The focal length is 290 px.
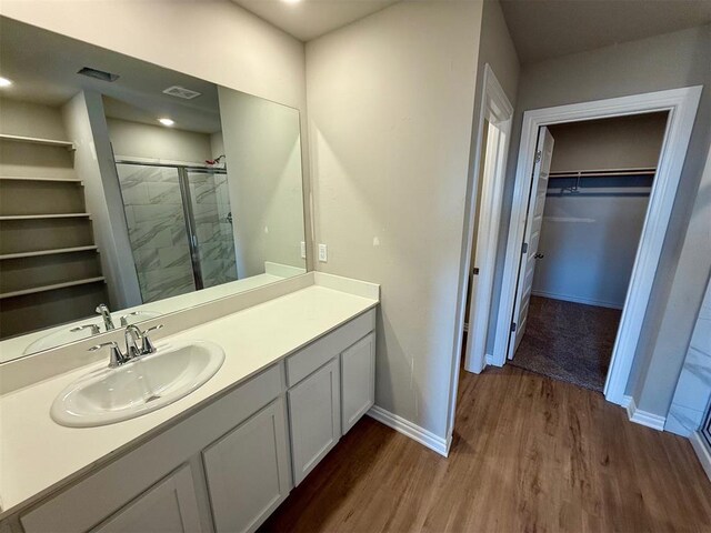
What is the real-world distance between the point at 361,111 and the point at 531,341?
279cm

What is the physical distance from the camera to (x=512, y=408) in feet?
6.77

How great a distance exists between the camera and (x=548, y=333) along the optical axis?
3146mm

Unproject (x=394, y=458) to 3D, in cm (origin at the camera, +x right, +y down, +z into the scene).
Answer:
(23, 112, 168)

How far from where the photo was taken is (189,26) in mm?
1270

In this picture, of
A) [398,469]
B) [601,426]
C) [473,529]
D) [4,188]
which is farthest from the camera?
[601,426]

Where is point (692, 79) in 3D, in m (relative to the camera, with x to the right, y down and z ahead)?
(1.92, -1.06, 1.63)

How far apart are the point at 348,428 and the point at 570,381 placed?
75.1 inches

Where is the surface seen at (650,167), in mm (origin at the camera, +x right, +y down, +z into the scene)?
(3438, -1159, 3346)

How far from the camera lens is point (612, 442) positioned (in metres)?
1.78

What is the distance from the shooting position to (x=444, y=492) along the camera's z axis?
1.48 metres

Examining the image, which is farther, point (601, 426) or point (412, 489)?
point (601, 426)

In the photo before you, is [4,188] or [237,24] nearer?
[4,188]

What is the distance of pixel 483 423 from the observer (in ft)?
6.34

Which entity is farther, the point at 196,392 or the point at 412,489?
the point at 412,489

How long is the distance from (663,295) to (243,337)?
2.50m

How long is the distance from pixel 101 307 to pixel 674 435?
322cm

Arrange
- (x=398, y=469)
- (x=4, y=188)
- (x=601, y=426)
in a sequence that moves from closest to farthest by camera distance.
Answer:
(x=4, y=188) < (x=398, y=469) < (x=601, y=426)

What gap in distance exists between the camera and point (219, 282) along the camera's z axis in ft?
5.28

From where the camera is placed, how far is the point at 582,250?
3967 millimetres

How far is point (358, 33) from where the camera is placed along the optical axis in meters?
1.56

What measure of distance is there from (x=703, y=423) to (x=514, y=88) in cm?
241

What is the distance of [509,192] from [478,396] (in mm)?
1602
